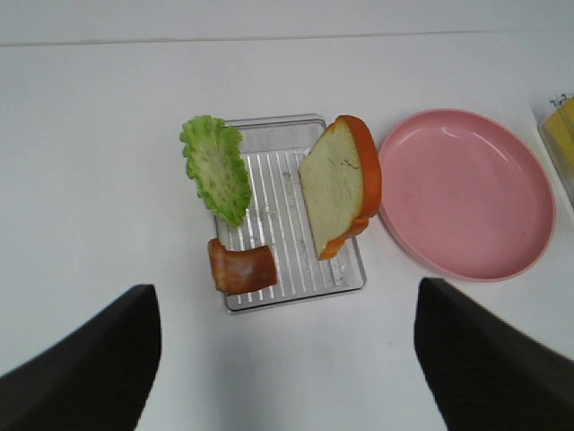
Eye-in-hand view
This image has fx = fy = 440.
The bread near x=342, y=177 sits 28 centimetres from the gripper's fingertips.
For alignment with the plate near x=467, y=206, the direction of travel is right.
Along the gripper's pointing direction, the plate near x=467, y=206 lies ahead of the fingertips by 37 centimetres.
